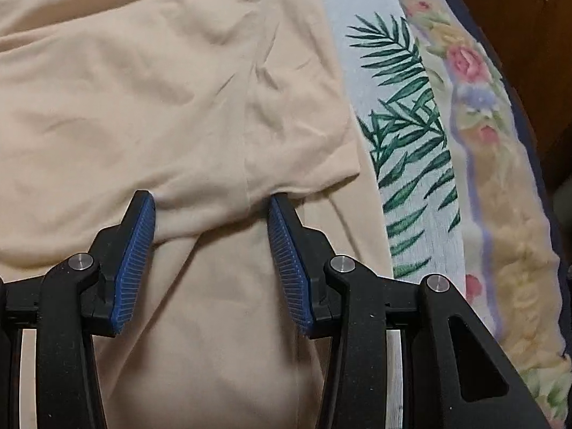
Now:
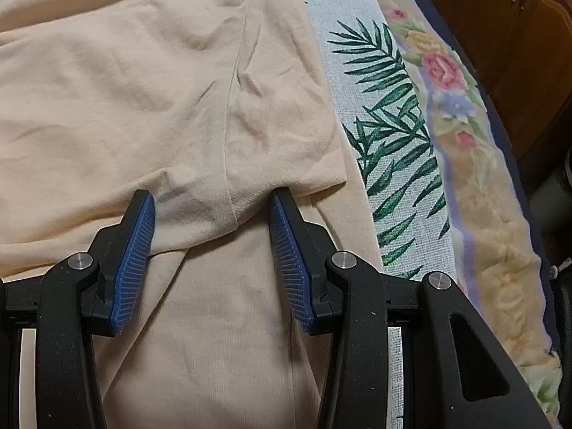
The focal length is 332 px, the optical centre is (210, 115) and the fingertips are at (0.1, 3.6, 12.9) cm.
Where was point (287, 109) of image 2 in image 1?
[303, 101]
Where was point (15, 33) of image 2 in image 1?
[43, 30]
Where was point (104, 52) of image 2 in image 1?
[128, 47]
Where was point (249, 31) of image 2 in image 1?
[267, 26]
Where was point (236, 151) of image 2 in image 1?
[253, 140]
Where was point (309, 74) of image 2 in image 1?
[325, 68]
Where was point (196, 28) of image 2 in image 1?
[216, 23]
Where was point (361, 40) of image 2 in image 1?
[379, 33]
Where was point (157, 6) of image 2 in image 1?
[179, 2]
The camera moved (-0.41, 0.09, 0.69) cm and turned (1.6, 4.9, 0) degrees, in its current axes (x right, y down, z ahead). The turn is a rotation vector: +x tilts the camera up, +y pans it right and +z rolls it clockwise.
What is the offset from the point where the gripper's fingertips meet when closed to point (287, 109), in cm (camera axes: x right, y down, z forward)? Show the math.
Match in image 1: (303, 101)
Lens distortion: too large to triangulate
Depth by eye ≈ 13.5 cm
Right of the camera = (x - centre x) × depth / focal length = (287 - 210) × 13.5 / 332 = 3.1 cm
Down from the camera = (y - centre y) × depth / focal length = (109 - 115) × 13.5 / 332 = -0.2 cm
From the fingertips = (right, down, depth) - fingertips = (3.1, -0.2, 13.5) - (0.1, 3.6, 12.9) = (3.0, -3.8, 0.6) cm
If I closed now, would that point be between the fingertips? no
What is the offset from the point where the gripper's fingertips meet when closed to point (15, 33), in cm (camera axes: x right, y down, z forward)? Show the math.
Match in image 1: (43, 30)
Lens distortion: too large to triangulate
Depth by eye ≈ 21.2 cm
Right of the camera ≈ -14.6 cm
Down from the camera ≈ -6.2 cm
From the fingertips = (right, down, depth) - fingertips = (-14.6, -6.2, 21.2) - (0.1, 3.6, 12.9) = (-14.7, -9.8, 8.3) cm
If I closed now, would that point be between the fingertips? no
